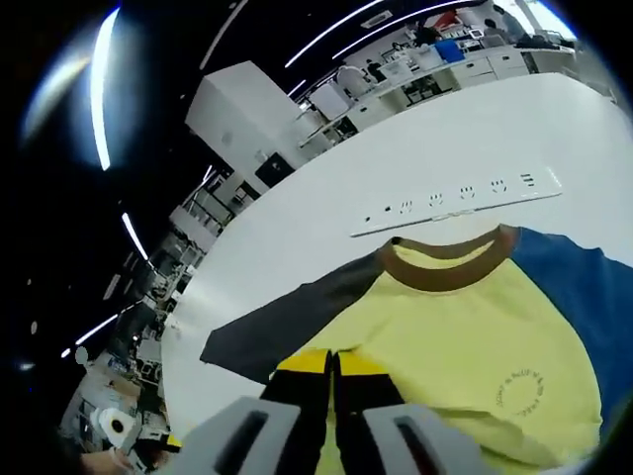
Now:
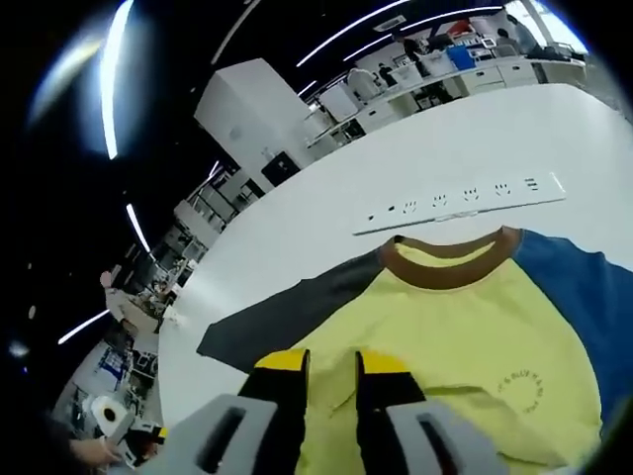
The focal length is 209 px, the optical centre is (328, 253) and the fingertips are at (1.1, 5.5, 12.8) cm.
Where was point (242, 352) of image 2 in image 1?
[246, 358]
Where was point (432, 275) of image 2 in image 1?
[431, 277]
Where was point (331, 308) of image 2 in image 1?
[332, 312]
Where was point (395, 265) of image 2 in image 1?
[393, 268]
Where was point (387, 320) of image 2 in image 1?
[387, 324]
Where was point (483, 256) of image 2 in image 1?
[481, 256]
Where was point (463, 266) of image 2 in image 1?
[462, 267]
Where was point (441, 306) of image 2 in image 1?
[441, 307]
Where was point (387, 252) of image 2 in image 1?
[385, 255]
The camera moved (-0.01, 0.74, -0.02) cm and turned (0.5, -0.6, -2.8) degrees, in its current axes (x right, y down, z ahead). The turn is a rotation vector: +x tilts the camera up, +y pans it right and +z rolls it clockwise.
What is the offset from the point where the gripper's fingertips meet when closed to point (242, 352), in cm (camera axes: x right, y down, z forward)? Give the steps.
Same point in image 1: (246, 358)
Lens distortion: too large to triangulate
Depth ≈ 27.5 cm
Right of the camera ≈ -13.2 cm
Down from the camera ≈ 15.3 cm
From the fingertips = (right, down, depth) − fingertips = (-13.2, 15.3, 27.5) − (1.1, 5.5, 12.8) = (-14.3, 9.8, 14.7) cm
Would closing now pinch that exact spot? no
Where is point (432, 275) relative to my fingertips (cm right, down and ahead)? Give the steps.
Same point in image 1: (431, 277)
Lens distortion: small
Corrected for the turn = (431, 277) rotated by (-0.5, 0.6, 2.8) degrees = (433, 284)
Shift in y = 284 − 275 = 9 px, too small to triangulate
Depth ≈ 15.8 cm
Right of the camera ≈ 8.6 cm
Down from the camera ≈ 1.9 cm
From the fingertips = (right, down, depth) − fingertips = (8.6, 1.9, 15.8) − (1.1, 5.5, 12.8) = (7.5, -3.6, 3.0) cm
Would closing now pinch that exact spot? no
